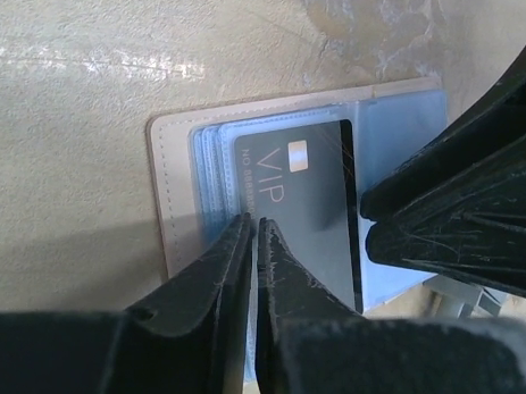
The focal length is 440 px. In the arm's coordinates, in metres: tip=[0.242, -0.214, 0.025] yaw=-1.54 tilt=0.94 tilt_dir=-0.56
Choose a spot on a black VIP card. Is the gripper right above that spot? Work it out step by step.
Black VIP card: at (297, 182)
Spot straight below the gripper: (229, 219)
Error right in the image ~ 0.024 m
Error up in the image ~ 0.012 m
Image right, in the arm's axes = (cos(yaw), sin(yaw)) = (cos(-1.54), sin(-1.54)) = (0.031, -1.000)
Image up, in the arm's axes = (-sin(yaw), cos(yaw)) = (1.000, 0.031)
Move = error right * image right + error up * image up = 0.024 * (0.031, -1.000) + 0.012 * (1.000, 0.031) = (0.013, -0.024) m
Target = tip + move = (0.242, -0.214) + (0.013, -0.024) = (0.255, -0.238) m
Length of the move = sqrt(0.013**2 + (-0.024)**2) = 0.027 m
Lined up (within 0.02 m)? 0.027 >= 0.02, so no
